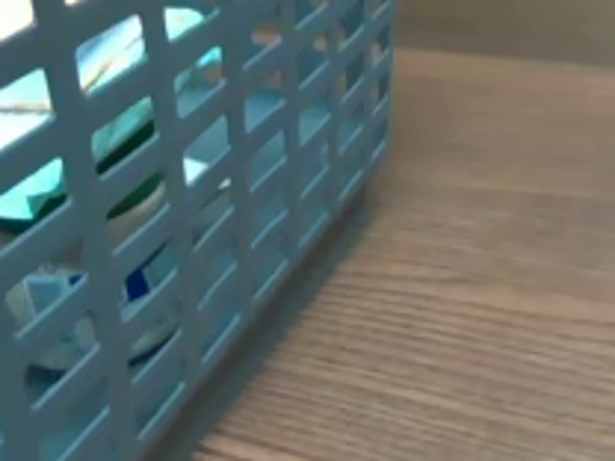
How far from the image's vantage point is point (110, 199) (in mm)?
267

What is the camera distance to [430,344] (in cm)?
38.9

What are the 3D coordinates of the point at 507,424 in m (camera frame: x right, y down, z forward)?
(0.073, 0.070, 0.346)

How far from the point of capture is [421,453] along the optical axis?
0.339 m

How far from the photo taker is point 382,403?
36.4 cm

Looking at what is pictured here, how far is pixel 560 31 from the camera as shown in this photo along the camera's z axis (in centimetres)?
63.0

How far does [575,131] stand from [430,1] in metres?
0.183

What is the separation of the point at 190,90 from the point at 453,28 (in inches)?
15.37

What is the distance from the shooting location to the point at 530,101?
1.889 ft

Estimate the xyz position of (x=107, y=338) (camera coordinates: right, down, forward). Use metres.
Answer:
(-0.055, 0.030, 0.285)

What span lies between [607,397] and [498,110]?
0.843 feet

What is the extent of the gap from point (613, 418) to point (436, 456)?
0.066m

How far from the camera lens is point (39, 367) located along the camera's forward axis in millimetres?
290

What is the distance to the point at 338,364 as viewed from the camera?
386 millimetres

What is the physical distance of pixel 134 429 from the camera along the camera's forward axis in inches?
12.34

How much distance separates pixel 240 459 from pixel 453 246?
0.152 metres

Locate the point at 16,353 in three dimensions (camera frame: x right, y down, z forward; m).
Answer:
(-0.069, 0.029, 0.248)
